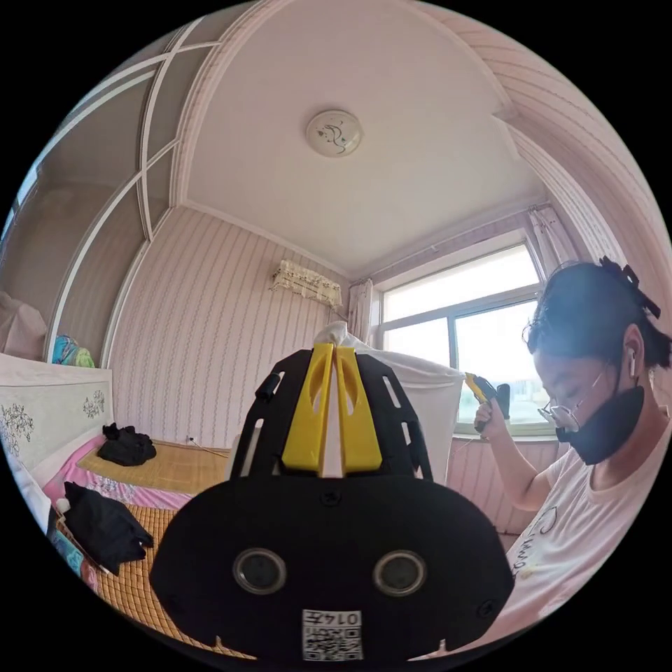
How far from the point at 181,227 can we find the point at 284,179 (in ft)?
4.33

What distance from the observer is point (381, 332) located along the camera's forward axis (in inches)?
113.47

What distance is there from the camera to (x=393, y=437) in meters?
0.07

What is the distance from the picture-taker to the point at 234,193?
1630 mm

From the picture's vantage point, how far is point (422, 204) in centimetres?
170.2

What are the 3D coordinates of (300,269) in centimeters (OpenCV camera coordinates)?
(-46.4, -92.4, 237.3)

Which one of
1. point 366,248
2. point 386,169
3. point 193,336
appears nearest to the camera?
point 386,169

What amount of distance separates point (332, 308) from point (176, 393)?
2.26 m

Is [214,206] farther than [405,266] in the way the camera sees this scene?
No

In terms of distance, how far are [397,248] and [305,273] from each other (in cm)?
130.6

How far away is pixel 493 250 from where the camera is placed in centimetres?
174.5

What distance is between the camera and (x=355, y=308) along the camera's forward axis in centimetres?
290.8

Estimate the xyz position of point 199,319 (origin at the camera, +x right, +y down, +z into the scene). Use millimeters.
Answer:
(-1441, -237, 1755)

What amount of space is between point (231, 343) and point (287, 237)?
1547 mm

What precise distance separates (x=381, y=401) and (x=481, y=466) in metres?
1.98

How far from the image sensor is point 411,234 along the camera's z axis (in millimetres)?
2168

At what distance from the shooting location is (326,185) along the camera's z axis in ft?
5.28

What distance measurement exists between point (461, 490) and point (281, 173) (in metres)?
3.41

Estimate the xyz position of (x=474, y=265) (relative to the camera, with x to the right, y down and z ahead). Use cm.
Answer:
(171.2, -95.8, 201.3)

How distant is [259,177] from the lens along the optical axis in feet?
4.84

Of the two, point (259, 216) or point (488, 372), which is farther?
point (259, 216)

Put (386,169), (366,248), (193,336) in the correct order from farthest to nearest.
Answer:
1. (366,248)
2. (193,336)
3. (386,169)
